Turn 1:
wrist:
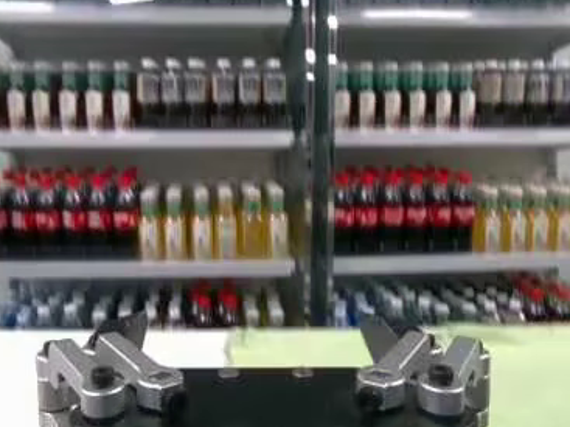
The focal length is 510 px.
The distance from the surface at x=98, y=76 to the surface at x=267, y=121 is 0.403 m.
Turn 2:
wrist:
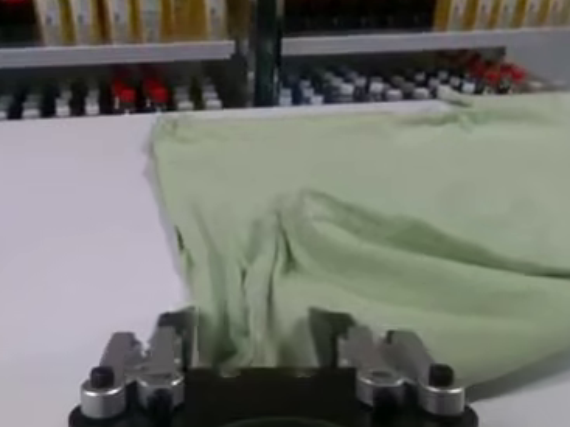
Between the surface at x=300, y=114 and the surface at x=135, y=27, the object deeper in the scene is the surface at x=135, y=27.
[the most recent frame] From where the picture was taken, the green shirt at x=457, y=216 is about 0.364 m away.
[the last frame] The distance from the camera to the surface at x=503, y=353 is 0.265 m.
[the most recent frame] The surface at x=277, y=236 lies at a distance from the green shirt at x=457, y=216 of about 0.130 m.
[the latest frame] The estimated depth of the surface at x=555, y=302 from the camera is 0.284 m.
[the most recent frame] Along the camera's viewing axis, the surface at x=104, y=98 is 1.244 m out.
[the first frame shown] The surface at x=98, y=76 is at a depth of 1.107 m.
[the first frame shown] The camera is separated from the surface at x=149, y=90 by 1.120 m.
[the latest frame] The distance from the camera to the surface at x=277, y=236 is 0.322 m.
